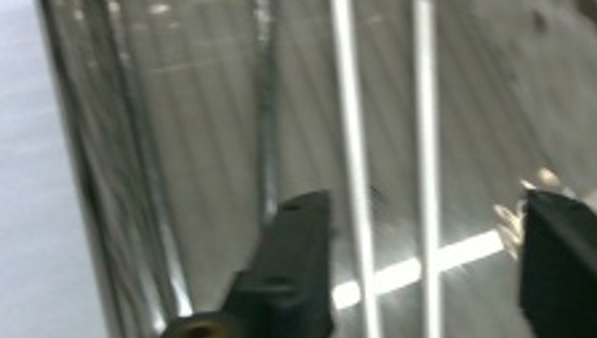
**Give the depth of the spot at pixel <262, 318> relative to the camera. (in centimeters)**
7.2 cm

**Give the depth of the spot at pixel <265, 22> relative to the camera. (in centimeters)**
24.2 cm

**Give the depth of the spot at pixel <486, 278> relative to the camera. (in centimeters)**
19.3 cm

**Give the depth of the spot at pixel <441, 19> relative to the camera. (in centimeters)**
24.4 cm

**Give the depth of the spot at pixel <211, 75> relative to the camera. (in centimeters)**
23.0 cm

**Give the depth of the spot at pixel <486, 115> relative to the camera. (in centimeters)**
22.2 cm

